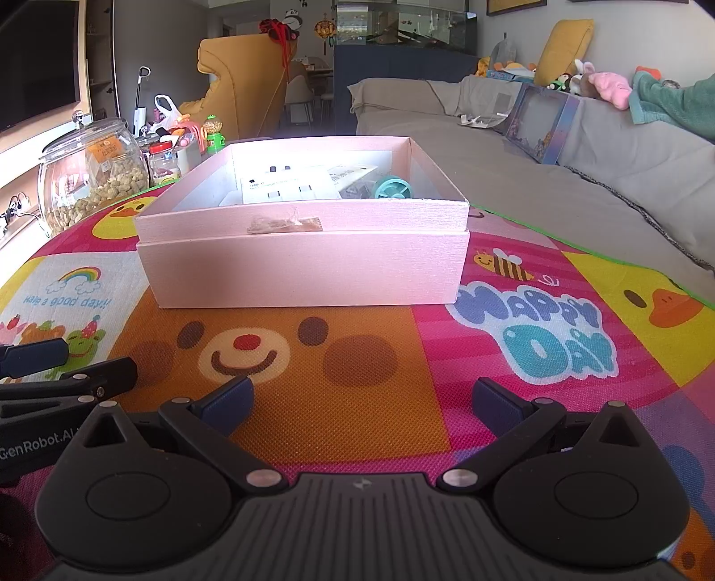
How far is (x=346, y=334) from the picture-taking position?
0.607 feet

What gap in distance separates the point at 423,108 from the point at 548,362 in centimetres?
196.1

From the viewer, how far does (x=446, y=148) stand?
3.055ft

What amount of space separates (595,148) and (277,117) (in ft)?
6.510

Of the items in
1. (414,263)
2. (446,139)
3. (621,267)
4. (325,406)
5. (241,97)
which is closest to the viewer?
(325,406)

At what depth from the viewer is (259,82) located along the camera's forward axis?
5.197ft

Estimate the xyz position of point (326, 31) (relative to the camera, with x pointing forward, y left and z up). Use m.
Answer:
(3.797, 0.536, 4.092)

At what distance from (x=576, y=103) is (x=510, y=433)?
117.8 cm

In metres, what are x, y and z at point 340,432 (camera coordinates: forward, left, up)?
(0.137, 0.010, -0.057)

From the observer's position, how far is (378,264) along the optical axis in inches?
7.31

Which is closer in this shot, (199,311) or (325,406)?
(325,406)

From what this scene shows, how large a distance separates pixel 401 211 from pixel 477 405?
102 mm

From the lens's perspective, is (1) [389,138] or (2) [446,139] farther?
(2) [446,139]

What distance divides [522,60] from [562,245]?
1.684 metres

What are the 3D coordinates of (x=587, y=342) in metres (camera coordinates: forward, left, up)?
(0.193, -0.158, -0.028)

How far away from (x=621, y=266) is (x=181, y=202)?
45.0cm

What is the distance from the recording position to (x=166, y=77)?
263.3 cm

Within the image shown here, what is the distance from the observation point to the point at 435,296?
0.201m

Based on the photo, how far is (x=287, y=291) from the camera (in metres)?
0.194

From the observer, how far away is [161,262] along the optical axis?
0.580 feet

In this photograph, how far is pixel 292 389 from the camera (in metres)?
0.155

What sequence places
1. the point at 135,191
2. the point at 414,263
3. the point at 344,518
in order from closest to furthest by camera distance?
the point at 344,518
the point at 414,263
the point at 135,191

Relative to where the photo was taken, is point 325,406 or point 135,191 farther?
point 135,191
